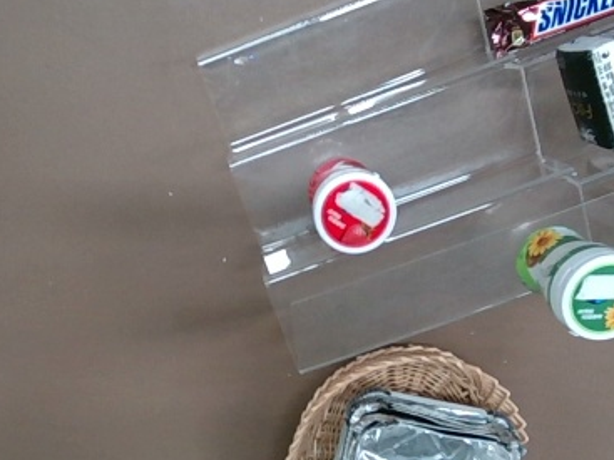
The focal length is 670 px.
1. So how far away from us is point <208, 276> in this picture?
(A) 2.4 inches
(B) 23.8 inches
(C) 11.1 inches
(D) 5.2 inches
(B) 23.8 inches
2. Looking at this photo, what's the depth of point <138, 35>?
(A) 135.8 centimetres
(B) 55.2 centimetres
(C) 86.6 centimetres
(B) 55.2 centimetres
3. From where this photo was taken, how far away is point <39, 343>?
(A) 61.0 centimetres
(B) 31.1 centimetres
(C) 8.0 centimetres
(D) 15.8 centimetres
(A) 61.0 centimetres
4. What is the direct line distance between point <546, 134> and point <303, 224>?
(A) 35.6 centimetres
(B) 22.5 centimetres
(B) 22.5 centimetres
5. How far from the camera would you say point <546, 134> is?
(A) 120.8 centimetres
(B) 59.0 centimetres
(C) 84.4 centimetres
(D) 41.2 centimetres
(B) 59.0 centimetres
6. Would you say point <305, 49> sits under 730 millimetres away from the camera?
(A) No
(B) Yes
(B) Yes
